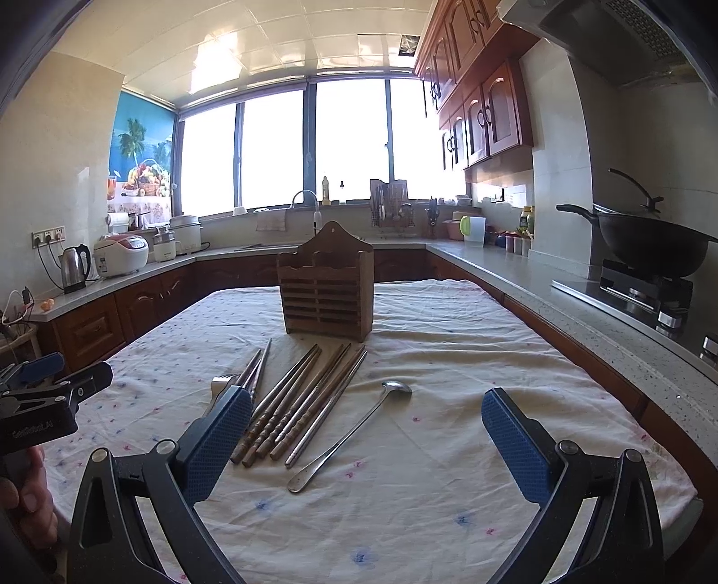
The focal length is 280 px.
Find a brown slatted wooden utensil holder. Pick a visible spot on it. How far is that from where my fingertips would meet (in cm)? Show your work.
Where the fingertips would meet: pixel (367, 384), depth ≈ 12.9 cm
Brown slatted wooden utensil holder: pixel (327, 289), depth ≈ 42.4 cm
Ahead = object depth - fingertip depth = 42.4 - 12.9 = 29.5 cm
Right of the fingertips ≈ -5.9 cm
Down from the fingertips ≈ -6.5 cm
Total distance = √(ahead² + right² + down²) = √(29.5² + (-5.9)² + (-6.5)²) = 30.8 cm
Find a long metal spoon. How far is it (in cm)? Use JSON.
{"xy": [354, 431], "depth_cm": 23.9}
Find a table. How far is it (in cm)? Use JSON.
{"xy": [448, 516], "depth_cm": 14.4}
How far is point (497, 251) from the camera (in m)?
1.158
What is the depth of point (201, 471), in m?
0.060
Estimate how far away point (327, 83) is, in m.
1.795
